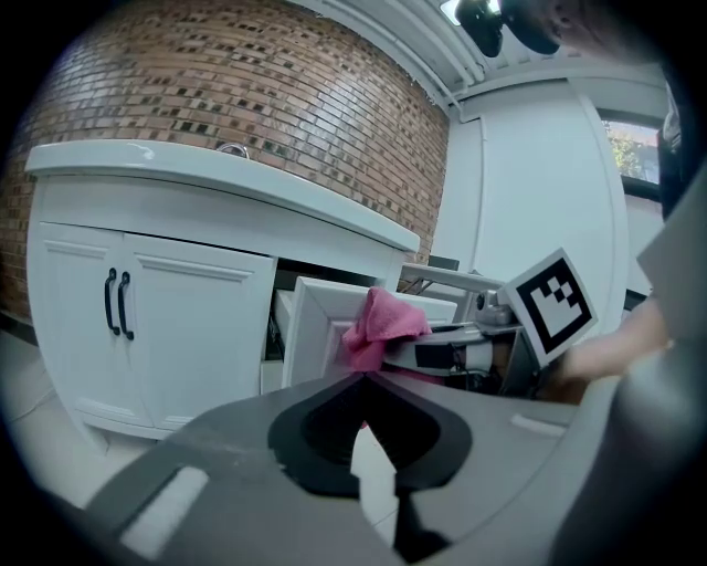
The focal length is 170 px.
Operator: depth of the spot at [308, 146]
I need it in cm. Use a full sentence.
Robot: The range from the camera to the spot at [308, 146] is 64.7 cm.
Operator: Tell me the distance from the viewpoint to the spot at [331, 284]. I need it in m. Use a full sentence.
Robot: The spot at [331, 284] lies at roughly 0.142 m from the camera.
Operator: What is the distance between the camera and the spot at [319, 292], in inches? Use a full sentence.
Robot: Measured from the camera, the spot at [319, 292] is 5.3 in away.
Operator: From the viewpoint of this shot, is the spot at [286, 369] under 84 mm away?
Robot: no
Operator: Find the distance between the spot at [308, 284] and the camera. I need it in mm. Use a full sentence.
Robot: The spot at [308, 284] has a depth from the camera of 128 mm.
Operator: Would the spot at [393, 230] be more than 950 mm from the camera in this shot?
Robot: no
